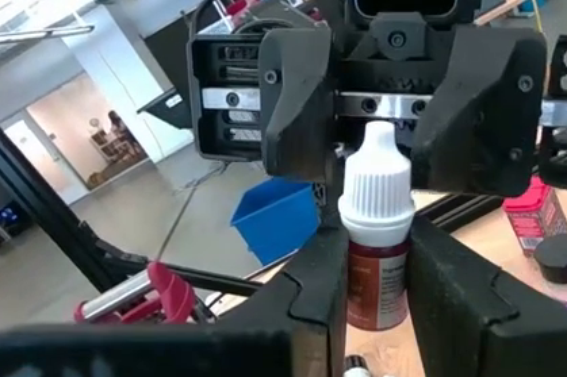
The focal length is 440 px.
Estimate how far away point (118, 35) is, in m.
4.970
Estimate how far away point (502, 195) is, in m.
0.155
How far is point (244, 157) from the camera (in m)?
0.199
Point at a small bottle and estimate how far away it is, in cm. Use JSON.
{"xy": [376, 206], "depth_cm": 9.5}
